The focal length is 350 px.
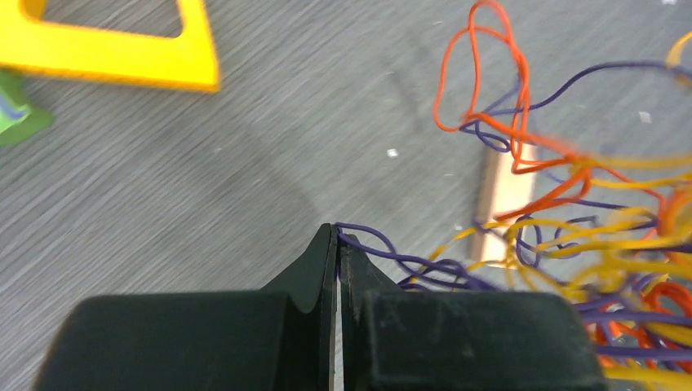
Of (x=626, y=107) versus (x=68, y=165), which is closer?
(x=68, y=165)

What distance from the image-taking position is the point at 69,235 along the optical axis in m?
0.171

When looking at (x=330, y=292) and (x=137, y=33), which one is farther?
(x=137, y=33)

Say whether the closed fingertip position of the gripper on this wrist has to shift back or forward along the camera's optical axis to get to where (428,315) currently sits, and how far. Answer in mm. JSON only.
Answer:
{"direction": "back", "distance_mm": 116}

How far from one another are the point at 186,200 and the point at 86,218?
4.7 centimetres

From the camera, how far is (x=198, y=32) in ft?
0.538

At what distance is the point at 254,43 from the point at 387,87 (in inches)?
2.99

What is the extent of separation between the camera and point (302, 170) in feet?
0.636

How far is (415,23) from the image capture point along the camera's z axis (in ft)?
0.666

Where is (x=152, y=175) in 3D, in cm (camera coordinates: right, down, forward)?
(-9.8, -1.1, 17.8)

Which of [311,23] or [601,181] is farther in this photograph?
[601,181]

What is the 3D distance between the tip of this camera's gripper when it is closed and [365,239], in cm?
5.7

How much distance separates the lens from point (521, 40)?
0.717 ft

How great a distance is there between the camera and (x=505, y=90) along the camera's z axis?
0.218 meters

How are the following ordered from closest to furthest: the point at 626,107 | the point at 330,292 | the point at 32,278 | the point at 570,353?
the point at 570,353 → the point at 330,292 → the point at 32,278 → the point at 626,107

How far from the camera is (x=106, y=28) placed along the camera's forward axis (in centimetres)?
16.9

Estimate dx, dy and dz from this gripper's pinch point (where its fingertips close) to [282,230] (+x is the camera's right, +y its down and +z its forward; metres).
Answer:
(-0.032, 0.001, 0.044)

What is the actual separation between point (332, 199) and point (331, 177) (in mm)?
12

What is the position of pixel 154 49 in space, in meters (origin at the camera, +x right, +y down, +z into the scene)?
(-0.088, -0.068, 0.161)

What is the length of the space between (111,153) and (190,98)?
4.7cm

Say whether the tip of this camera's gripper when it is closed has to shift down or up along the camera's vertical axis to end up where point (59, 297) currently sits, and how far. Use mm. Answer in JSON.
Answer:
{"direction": "down", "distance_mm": 32}

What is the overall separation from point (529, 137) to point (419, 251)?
3.97 inches

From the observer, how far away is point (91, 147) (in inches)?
6.74

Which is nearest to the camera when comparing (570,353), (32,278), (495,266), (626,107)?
(570,353)

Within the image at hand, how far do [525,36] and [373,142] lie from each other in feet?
0.396

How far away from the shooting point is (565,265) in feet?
0.767

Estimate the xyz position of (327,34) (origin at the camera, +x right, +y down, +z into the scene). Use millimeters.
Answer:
(-10, -89, 193)
